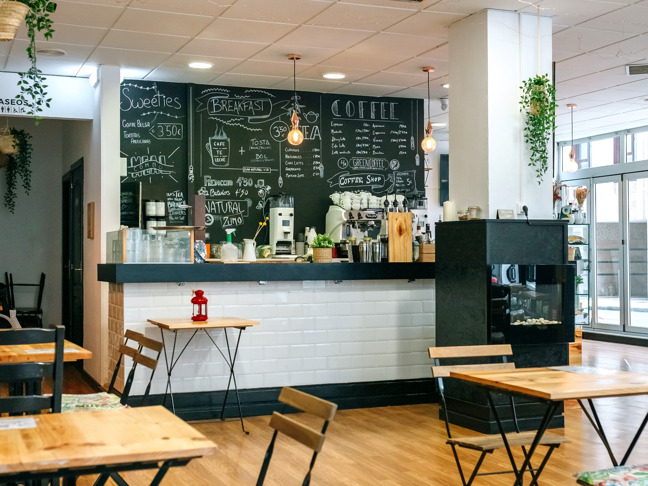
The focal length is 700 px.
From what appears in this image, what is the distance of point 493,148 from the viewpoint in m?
5.27

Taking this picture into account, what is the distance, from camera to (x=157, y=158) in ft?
24.8

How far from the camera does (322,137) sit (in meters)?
8.30

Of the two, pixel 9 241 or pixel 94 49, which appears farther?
pixel 9 241

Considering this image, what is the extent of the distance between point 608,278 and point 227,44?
744cm

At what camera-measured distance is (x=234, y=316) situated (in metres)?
5.71

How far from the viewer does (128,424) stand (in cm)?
204

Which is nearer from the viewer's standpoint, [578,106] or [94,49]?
[94,49]

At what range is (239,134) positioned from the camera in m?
7.92

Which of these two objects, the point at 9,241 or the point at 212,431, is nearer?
the point at 212,431

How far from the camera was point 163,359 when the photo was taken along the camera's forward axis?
17.9 feet

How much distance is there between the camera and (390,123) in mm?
8617

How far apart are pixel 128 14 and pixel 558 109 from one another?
5974 millimetres

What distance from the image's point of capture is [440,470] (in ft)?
13.8

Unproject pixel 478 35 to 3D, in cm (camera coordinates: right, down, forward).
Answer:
(118, -158, 537)

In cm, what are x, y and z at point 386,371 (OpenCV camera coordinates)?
(55, 113, 618)

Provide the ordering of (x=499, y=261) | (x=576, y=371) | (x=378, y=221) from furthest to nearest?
(x=378, y=221) > (x=499, y=261) > (x=576, y=371)

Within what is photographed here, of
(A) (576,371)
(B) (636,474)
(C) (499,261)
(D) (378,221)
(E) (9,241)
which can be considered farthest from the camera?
(E) (9,241)

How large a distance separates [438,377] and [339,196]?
4752 millimetres

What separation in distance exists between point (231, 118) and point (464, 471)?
500cm

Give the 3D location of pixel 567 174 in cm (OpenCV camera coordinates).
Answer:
(406, -114, 1173)

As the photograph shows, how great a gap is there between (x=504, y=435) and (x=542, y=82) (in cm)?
304

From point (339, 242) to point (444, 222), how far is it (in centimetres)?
255
